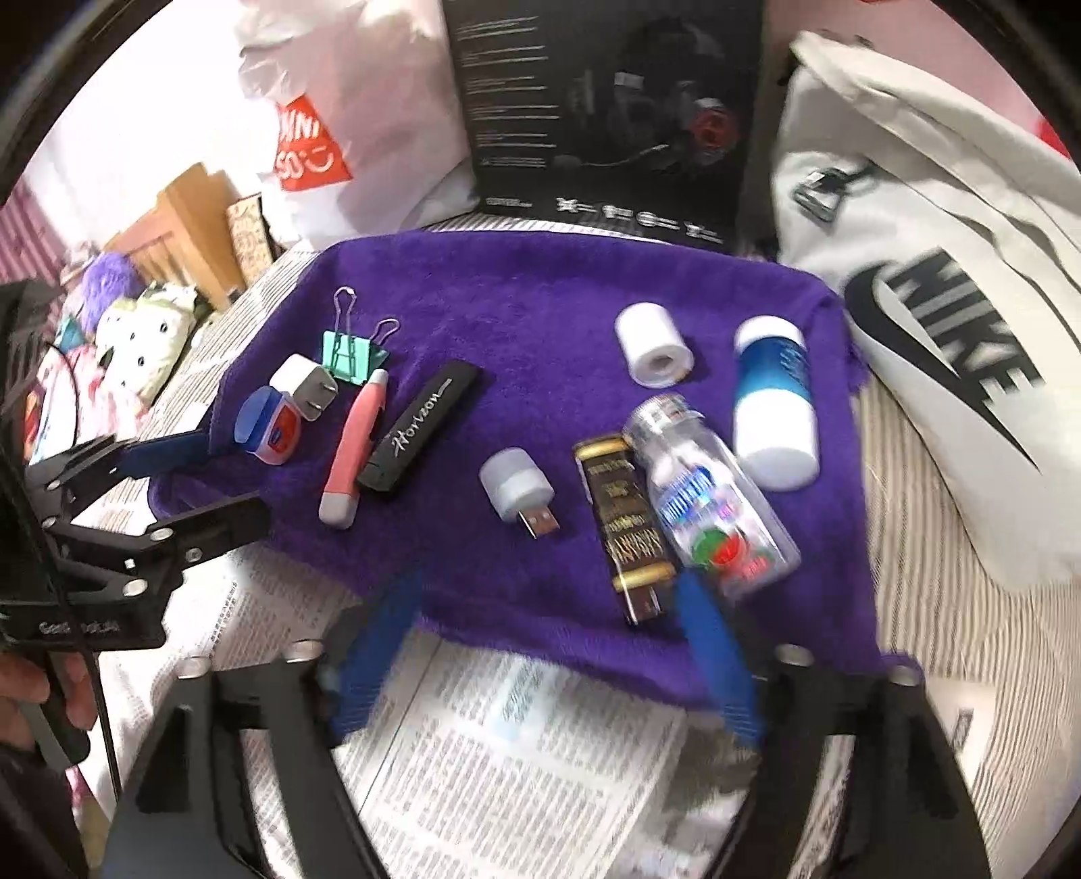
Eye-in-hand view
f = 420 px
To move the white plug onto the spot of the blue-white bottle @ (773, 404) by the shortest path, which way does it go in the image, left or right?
right
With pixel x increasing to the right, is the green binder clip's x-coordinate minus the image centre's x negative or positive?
negative
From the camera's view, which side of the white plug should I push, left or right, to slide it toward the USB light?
left
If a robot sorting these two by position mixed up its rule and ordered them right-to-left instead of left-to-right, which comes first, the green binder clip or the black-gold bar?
the black-gold bar
